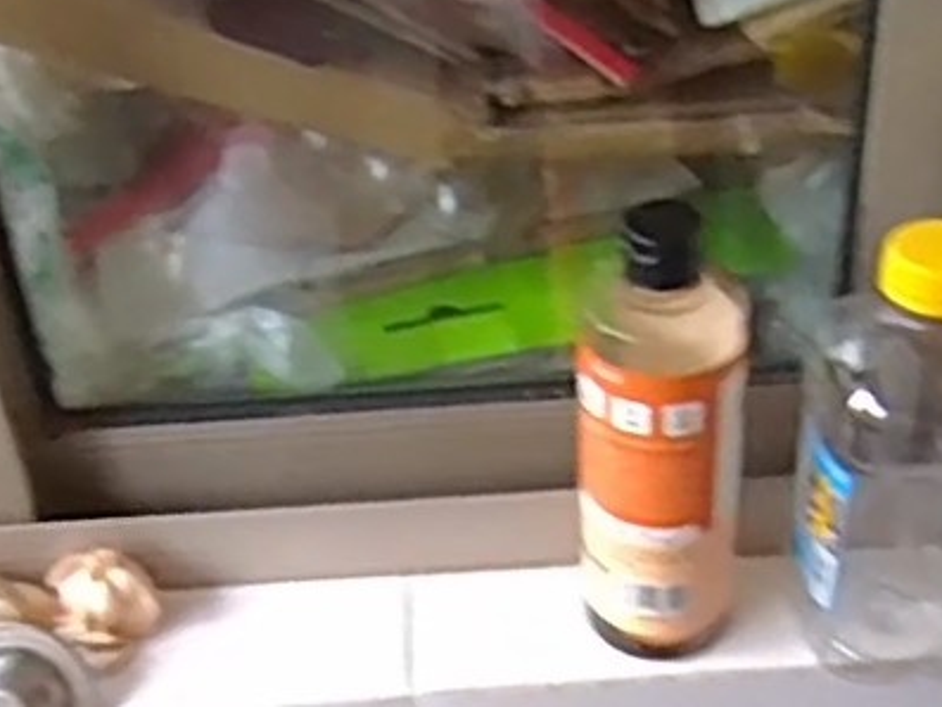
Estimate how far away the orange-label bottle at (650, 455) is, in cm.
57.6
